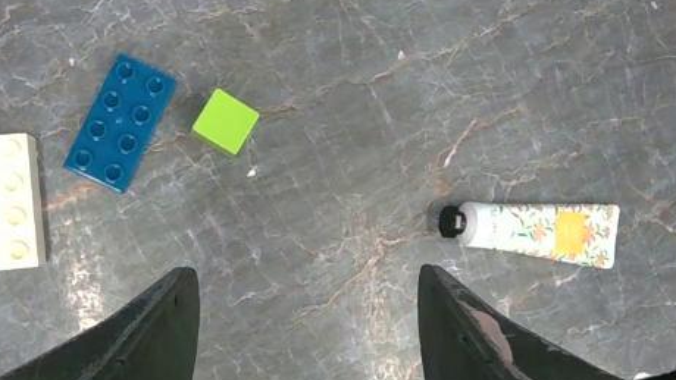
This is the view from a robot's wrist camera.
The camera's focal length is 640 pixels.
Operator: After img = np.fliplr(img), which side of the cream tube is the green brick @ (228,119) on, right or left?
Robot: Right
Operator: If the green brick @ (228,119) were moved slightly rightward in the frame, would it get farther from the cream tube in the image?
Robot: No
